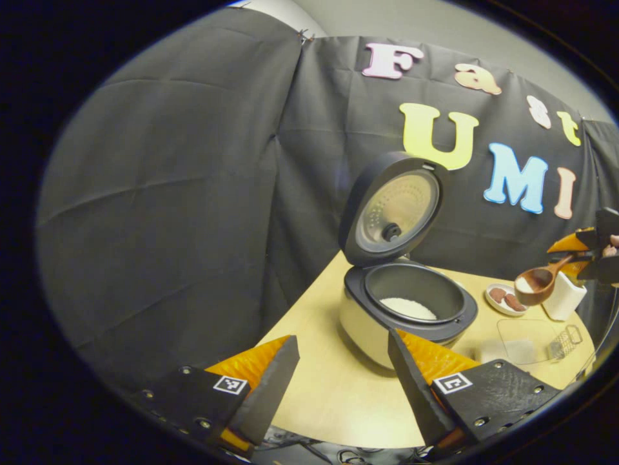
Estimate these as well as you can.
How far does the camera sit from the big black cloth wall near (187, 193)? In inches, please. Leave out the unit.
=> 23.5
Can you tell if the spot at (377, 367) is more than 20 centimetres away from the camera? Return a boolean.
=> True
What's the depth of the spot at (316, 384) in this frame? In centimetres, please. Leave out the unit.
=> 28.2
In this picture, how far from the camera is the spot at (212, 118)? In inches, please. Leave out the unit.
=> 22.8
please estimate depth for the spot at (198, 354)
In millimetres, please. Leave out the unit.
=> 651
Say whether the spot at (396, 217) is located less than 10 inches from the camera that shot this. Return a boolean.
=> False
